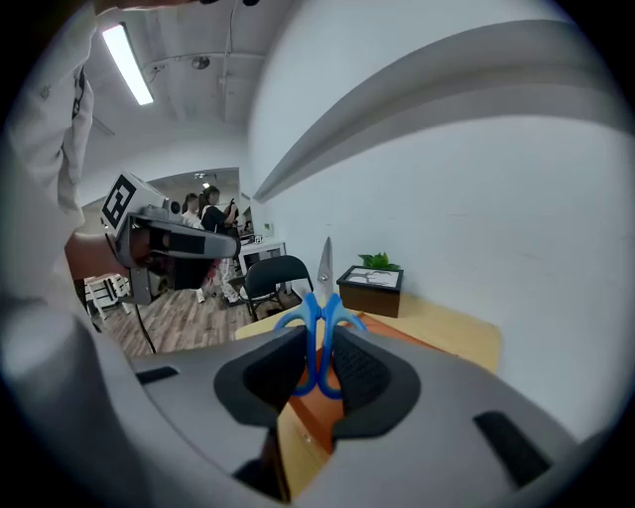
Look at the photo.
measured depth of the surface at x=238, y=325 ... 149.4 cm.
the surface at x=358, y=186 distance from the surface at x=204, y=164 ... 328.4 cm.
measured depth of the surface at x=451, y=265 ... 39.3 cm.
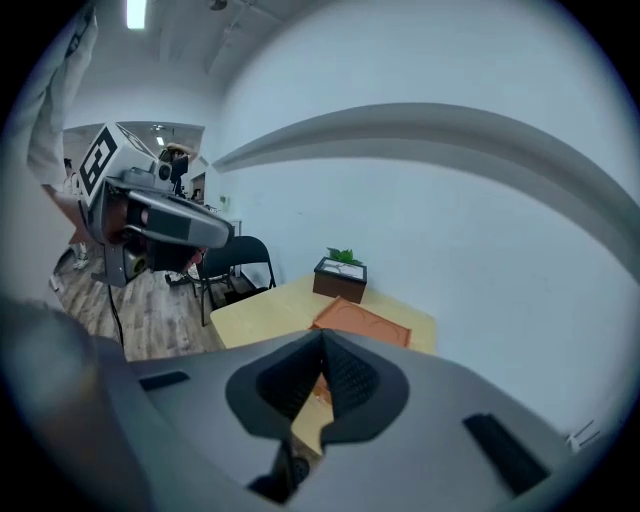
measured depth of the surface at x=342, y=192 ... 75.4 cm.
the surface at x=336, y=283 distance from the surface at x=192, y=299 ... 172.2 cm.
measured depth of the surface at x=193, y=248 ... 13.6 cm.
